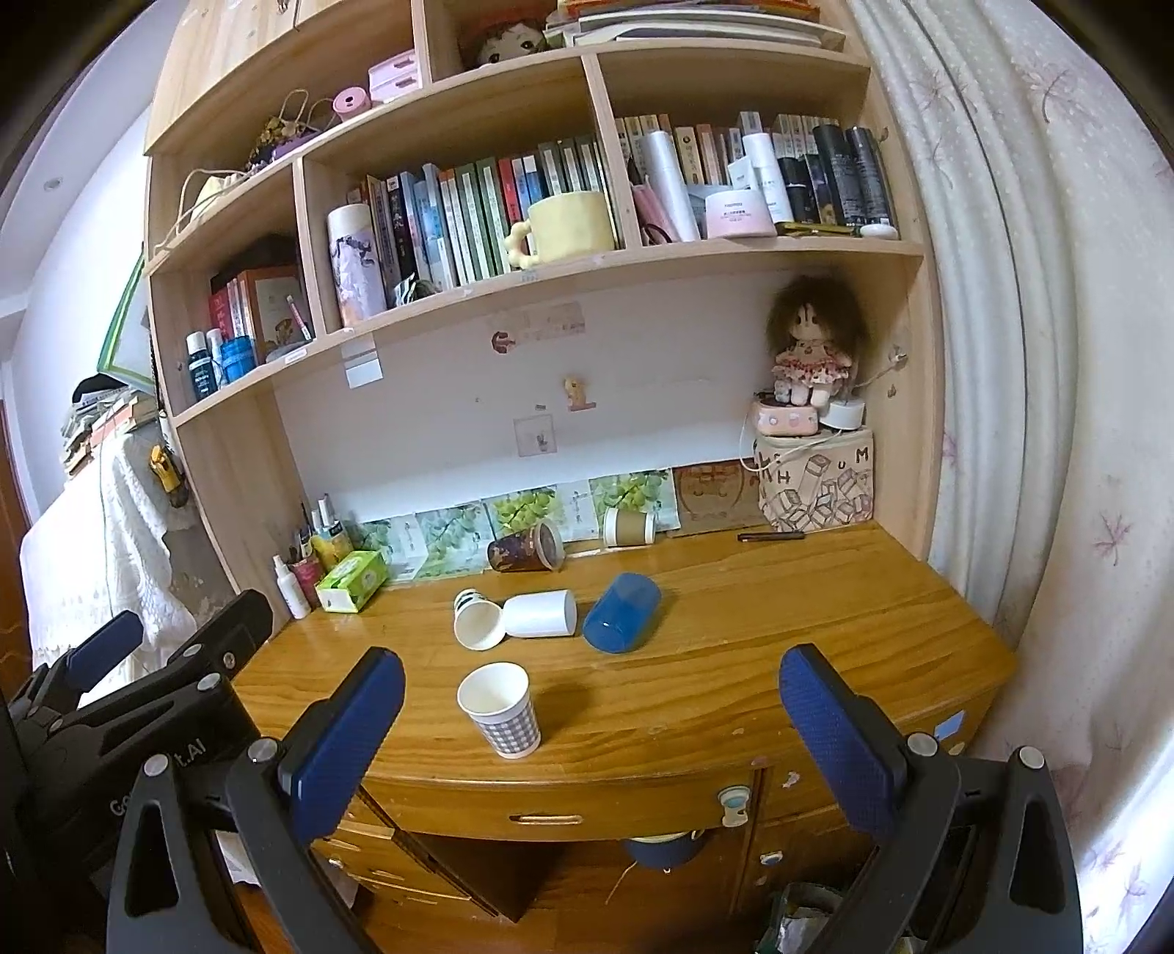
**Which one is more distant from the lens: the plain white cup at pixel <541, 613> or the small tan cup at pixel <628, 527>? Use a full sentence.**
Depth comparison of the plain white cup at pixel <541, 613> and the small tan cup at pixel <628, 527>: the farther is the small tan cup.

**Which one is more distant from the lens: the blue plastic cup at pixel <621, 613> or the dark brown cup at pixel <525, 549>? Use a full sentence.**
Depth comparison of the blue plastic cup at pixel <621, 613> and the dark brown cup at pixel <525, 549>: the farther is the dark brown cup.

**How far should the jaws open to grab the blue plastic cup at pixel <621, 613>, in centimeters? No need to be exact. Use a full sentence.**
To fit around the blue plastic cup at pixel <621, 613>, the fingers should spread 6 centimeters.

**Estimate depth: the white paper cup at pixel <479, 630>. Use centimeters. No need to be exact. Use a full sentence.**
The white paper cup at pixel <479, 630> is at a depth of 59 centimeters.

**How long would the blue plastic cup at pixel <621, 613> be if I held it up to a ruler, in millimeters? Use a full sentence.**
The physical length of the blue plastic cup at pixel <621, 613> comes to roughly 108 millimeters.

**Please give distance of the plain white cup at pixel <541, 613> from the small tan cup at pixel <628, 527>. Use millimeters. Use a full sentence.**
Measured in 3D, the distance from the plain white cup at pixel <541, 613> to the small tan cup at pixel <628, 527> is 245 millimeters.

